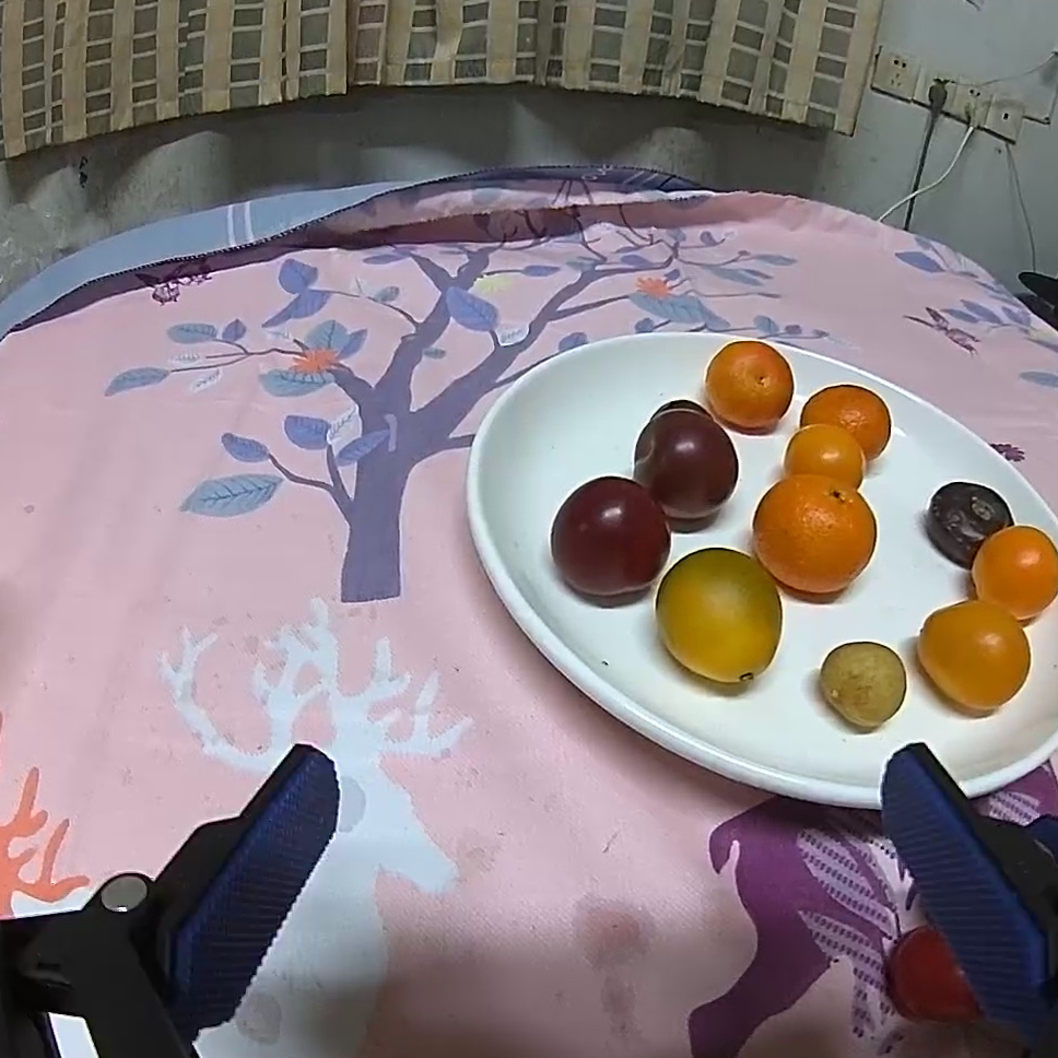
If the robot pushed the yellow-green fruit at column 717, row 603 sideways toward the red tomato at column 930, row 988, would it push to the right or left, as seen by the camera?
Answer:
right
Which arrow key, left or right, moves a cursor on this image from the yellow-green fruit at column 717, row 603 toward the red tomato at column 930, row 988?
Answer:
right
